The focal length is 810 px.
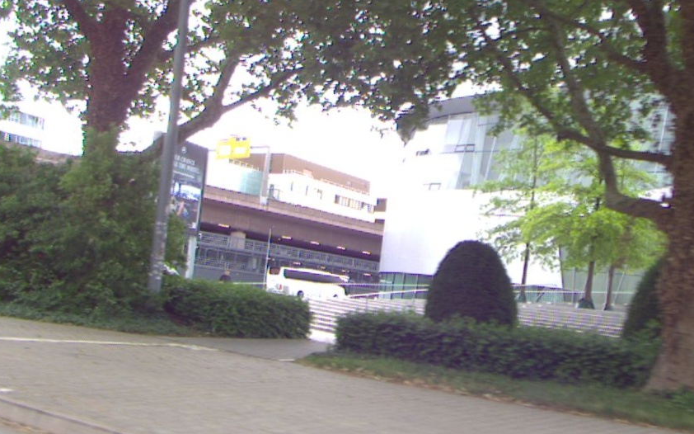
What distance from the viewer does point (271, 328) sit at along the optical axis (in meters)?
19.3

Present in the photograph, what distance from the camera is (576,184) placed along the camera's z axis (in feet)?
130

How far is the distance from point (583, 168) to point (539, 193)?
2.91 meters

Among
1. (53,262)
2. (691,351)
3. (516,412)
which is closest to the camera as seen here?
(516,412)

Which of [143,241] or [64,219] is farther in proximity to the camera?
[143,241]

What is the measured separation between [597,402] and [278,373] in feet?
15.8

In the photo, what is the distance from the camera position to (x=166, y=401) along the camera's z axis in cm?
826

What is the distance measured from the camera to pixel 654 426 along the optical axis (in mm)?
10884

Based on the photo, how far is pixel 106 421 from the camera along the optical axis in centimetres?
690

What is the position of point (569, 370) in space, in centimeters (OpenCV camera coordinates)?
(384, 252, 1359)

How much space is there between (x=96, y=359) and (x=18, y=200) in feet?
28.1

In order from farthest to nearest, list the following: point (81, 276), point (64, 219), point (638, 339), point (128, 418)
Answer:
point (81, 276), point (64, 219), point (638, 339), point (128, 418)

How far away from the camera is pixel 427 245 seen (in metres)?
76.3

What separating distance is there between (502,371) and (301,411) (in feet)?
22.0

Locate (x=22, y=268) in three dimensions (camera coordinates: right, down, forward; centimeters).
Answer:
(-729, 117, 1891)

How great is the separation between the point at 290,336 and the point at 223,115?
18.1 feet

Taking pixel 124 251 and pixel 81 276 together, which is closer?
pixel 124 251

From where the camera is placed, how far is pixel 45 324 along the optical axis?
53.2ft

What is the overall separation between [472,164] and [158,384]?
66937 millimetres

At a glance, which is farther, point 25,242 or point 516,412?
point 25,242

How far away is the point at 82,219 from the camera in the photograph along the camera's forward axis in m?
17.9

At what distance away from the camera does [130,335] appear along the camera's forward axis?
52.6 feet

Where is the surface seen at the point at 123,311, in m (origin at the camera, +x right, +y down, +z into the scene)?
(-4.78, 1.98, 17.71)
